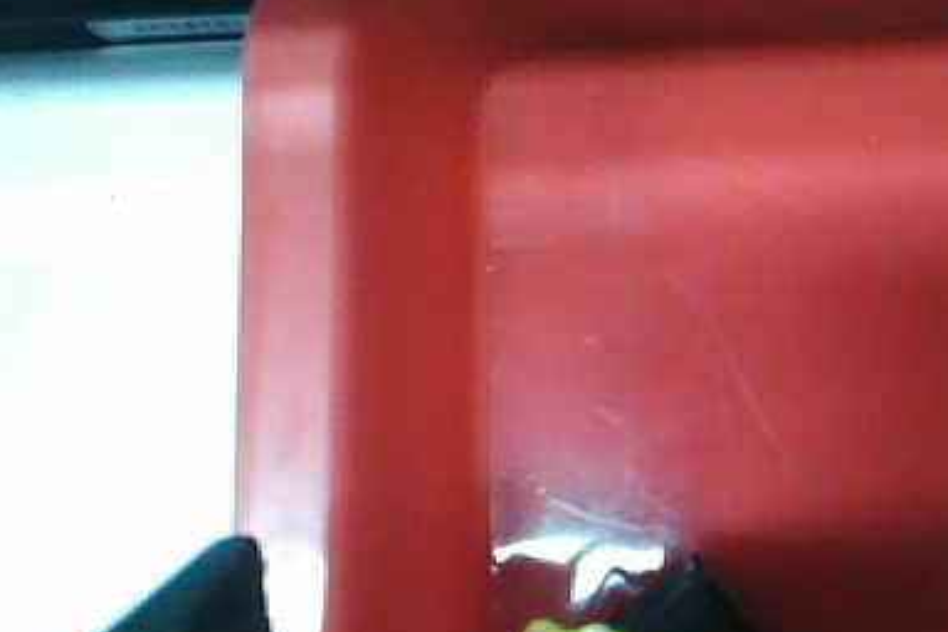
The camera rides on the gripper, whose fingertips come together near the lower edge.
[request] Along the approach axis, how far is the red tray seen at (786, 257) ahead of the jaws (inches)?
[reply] 2.5 in
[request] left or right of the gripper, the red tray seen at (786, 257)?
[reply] Right
